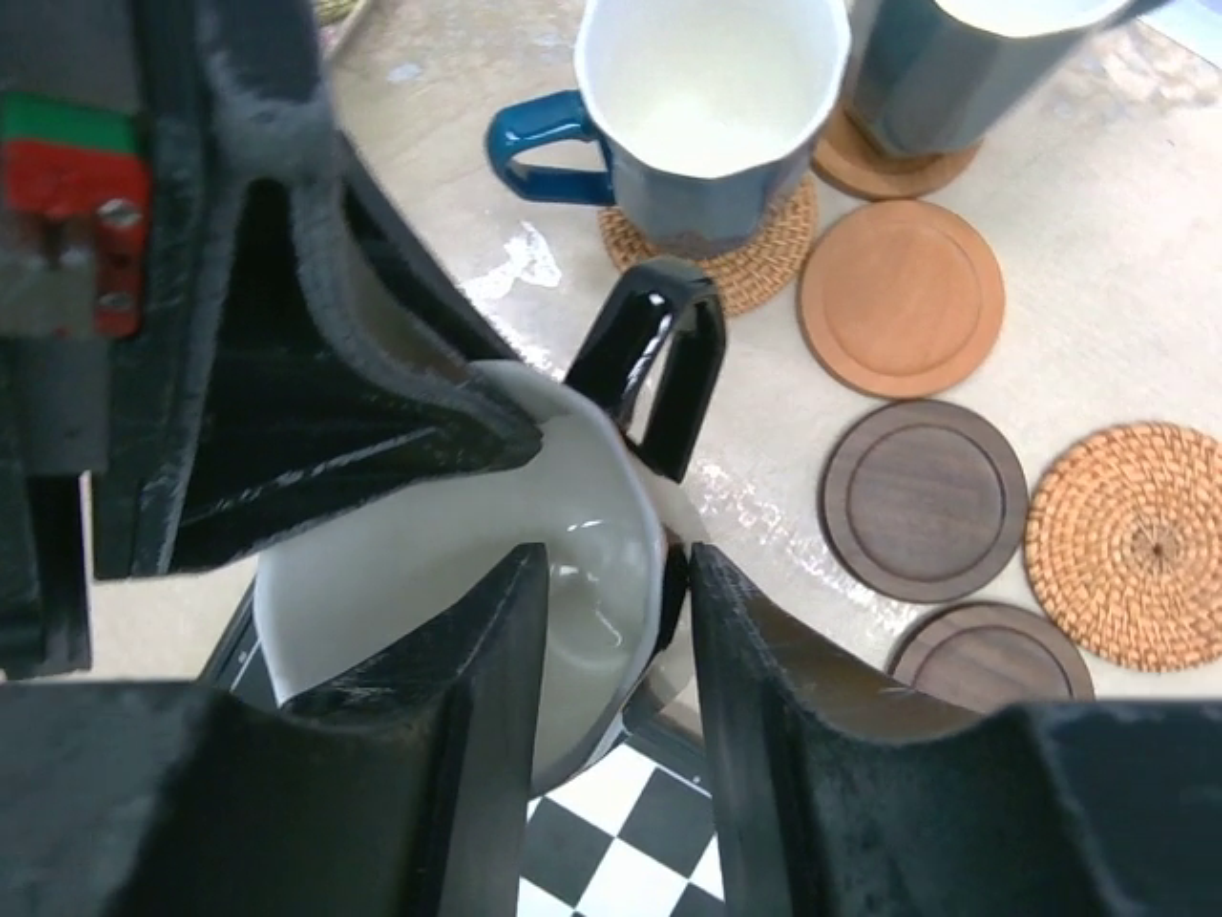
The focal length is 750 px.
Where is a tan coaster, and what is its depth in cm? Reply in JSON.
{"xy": [902, 291], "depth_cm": 33.5}
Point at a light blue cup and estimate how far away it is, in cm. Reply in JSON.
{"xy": [701, 100], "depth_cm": 25.1}
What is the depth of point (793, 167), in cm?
24.4
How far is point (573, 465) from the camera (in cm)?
14.5
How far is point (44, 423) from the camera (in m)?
0.070
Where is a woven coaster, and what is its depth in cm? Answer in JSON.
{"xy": [1127, 511], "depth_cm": 32.6}
